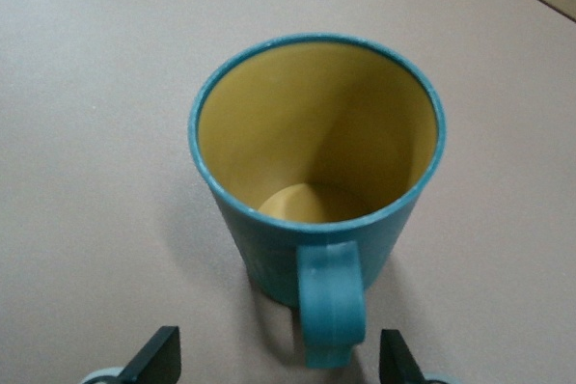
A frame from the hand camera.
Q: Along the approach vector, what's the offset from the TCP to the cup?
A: 2.1 cm
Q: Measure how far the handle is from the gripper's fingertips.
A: 7.7 cm
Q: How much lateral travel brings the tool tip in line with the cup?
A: 1.6 cm to the right
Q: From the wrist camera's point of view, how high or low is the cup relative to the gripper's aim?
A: 9.9 cm up
